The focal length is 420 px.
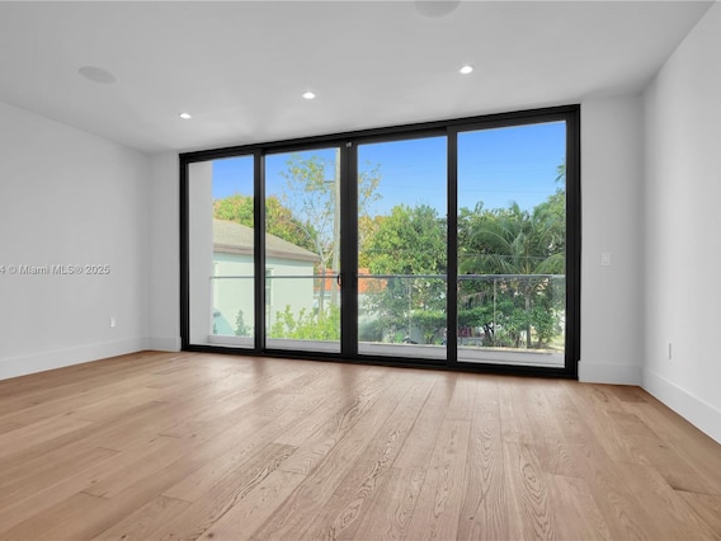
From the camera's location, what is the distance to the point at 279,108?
377 cm

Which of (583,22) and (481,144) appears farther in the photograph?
(481,144)

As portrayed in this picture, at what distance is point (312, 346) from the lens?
4.81m

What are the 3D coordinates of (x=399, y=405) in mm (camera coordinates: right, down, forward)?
(267, 937, 2904)

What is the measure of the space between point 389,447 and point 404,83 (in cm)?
264

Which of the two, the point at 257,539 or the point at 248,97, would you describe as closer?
the point at 257,539

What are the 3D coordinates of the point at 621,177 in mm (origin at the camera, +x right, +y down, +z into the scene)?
(2190, -785, 3555)

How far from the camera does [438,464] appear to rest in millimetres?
1984

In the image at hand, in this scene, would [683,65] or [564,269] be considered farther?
[564,269]

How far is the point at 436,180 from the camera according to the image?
4.31 metres

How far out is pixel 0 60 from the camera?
2.86 m

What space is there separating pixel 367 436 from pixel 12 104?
4.15 metres

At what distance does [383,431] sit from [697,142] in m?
2.58

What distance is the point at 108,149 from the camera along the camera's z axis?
465cm

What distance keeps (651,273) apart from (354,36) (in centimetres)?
282

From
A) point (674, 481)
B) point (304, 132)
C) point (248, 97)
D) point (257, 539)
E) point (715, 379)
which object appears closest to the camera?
point (257, 539)

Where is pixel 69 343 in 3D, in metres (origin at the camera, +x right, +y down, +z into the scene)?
(-2.97, 0.74, 4.21)

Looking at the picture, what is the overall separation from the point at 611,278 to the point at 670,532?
251 cm

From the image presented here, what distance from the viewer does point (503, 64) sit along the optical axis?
9.78 feet

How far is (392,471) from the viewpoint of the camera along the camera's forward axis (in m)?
1.90

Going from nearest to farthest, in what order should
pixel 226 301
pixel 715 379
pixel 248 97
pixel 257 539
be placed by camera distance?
pixel 257 539 → pixel 715 379 → pixel 248 97 → pixel 226 301

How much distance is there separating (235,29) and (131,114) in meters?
1.94

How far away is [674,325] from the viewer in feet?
9.51
